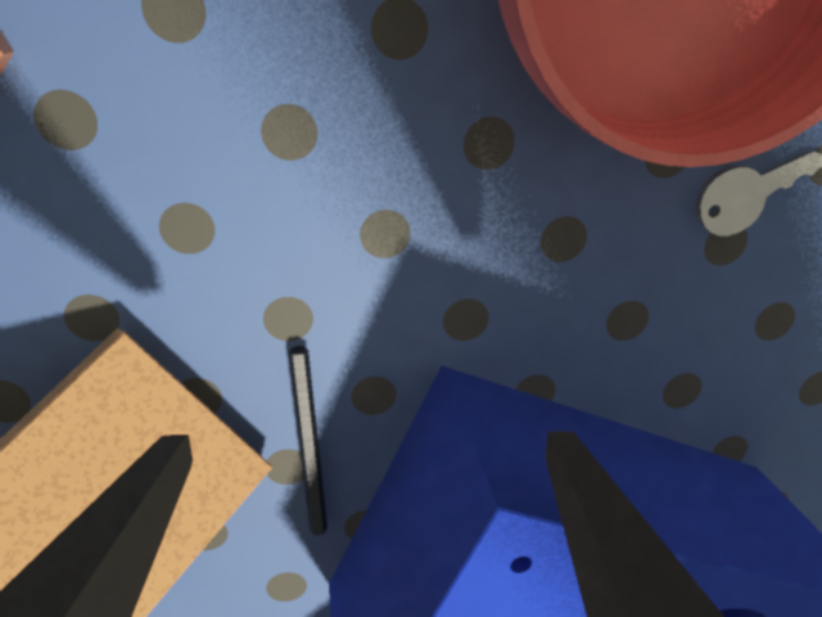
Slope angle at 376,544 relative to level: 90 degrees
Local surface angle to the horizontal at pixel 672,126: 76 degrees
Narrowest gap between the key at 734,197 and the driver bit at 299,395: 0.124 m
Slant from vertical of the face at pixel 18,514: 58 degrees
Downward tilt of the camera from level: 63 degrees
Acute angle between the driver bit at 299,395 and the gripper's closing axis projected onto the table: 89 degrees
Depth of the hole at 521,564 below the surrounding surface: 0.003 m
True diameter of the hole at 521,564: 0.006 m
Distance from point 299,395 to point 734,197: 0.143 m
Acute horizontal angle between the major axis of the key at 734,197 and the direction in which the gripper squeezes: 32 degrees
